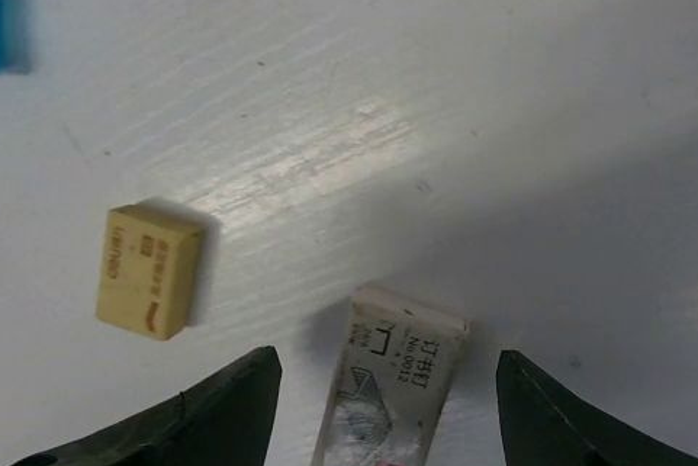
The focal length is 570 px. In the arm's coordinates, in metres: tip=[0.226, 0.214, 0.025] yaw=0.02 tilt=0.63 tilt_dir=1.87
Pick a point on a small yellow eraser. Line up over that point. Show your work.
Small yellow eraser: at (151, 256)
Spot straight below the gripper: (385, 365)
Error right in the image ≈ -0.062 m
Error up in the image ≈ 0.027 m
Image right, in the arm's axes = (cos(yaw), sin(yaw)) = (cos(0.02), sin(0.02)) = (1.000, 0.020)
Image up, in the arm's axes = (-sin(yaw), cos(yaw)) = (-0.020, 1.000)
Move = error right × image right + error up × image up = -0.062 × (1.000, 0.020) + 0.027 × (-0.020, 1.000) = (-0.063, 0.026) m
New position = tip + move = (0.226, 0.214) + (-0.063, 0.026) = (0.163, 0.240) m
Length of the move = √((-0.063)² + 0.026²) = 0.068 m
Already lined up (within 0.02 m)? 0.068 ≥ 0.02, so no
